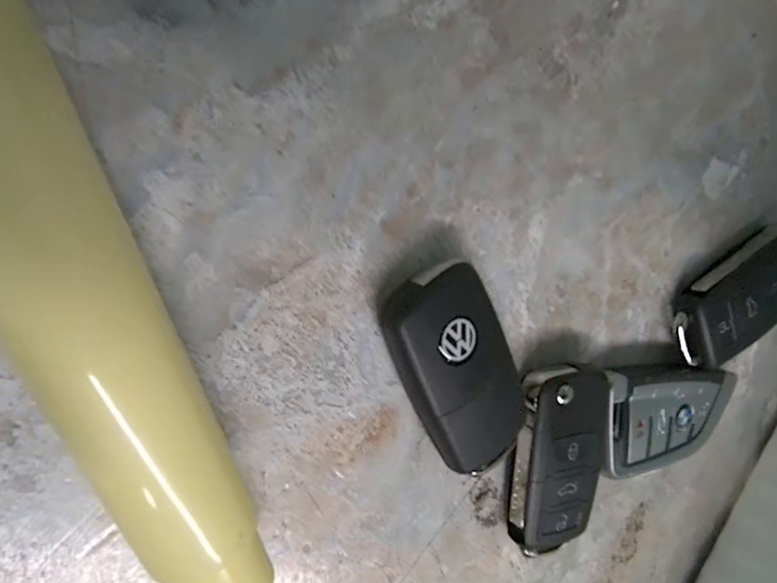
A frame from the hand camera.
Q: Does nudging the car key seen at [727, 310] on its left side, as the camera sees it, move it closer or farther, relative to the crest fob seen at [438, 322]?
A: farther
Q: Using only one horizontal arrow key, which one, left or right, walks a crosshair from the car key seen at [727, 310] onto the crest fob?
A: left
